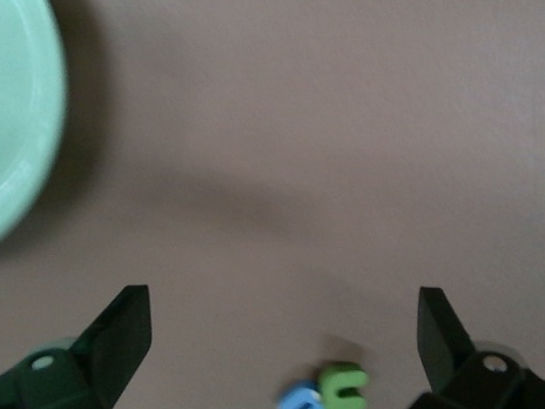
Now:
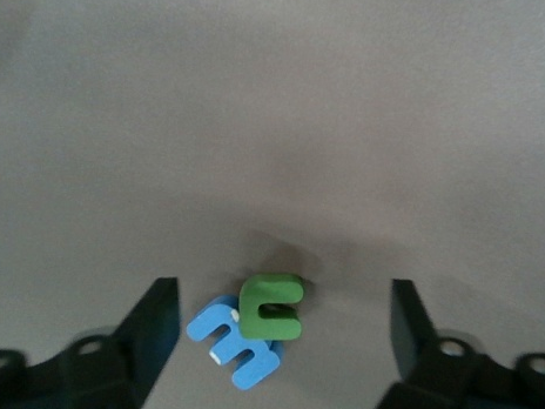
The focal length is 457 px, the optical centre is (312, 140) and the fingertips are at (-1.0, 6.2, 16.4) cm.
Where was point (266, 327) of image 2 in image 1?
[341, 404]
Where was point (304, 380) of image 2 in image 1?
out of view
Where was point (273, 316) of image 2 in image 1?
[346, 396]
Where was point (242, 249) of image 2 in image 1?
[318, 347]
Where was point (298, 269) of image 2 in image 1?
[360, 360]
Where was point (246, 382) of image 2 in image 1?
out of view
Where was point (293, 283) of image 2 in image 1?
[358, 371]
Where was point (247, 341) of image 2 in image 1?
out of view
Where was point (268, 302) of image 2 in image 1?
[342, 386]
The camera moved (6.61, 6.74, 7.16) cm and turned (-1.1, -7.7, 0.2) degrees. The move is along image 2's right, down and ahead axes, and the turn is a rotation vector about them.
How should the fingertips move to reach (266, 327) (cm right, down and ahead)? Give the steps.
Same point in image 1: (341, 404)
Lens distortion: small
Corrected for the turn = (341, 404) rotated by (1.1, 7.7, -0.2) degrees = (404, 397)
Shift in x = 404 - 266 = 138 px
Pixels from centre = 404 - 312 = 92 px
Depth = (focal length * move right - pixels from centre * move ahead) / shift = (457 * 6.61 - 92 * 7.16) / 138 = (3020.77 - 658.72) / 138 = 2362.05 / 138 = 17.1 cm
Right of the camera = (x - centre x) * depth / focal length = (266 - 312) * 17.1 / 457 = -1.7 cm
Down from the camera = (y - centre y) * depth / focal length = (327 - 140) * 17.1 / 457 = 7.0 cm
From the fingertips = (right, down, depth) - fingertips = (-1.7, 7.0, 17.1) - (-1.0, 6.2, 16.4) = (-0.7, 0.8, 0.7) cm
Would the fingertips close on that exact spot? maybe
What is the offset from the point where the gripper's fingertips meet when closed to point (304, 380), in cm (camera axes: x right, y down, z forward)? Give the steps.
Same point in image 1: out of view, so can't triangulate
Depth by eye: about 18.7 cm
Right of the camera = (x - centre x) * depth / focal length = (304 - 312) * 18.7 / 457 = -0.3 cm
Down from the camera = (y - centre y) * depth / focal length = (380 - 140) * 18.7 / 457 = 9.8 cm
From the fingertips = (right, down, depth) - fingertips = (-0.3, 9.8, 18.7) - (-1.0, 6.2, 16.4) = (0.7, 3.6, 2.3) cm
Would the fingertips close on that exact spot? no
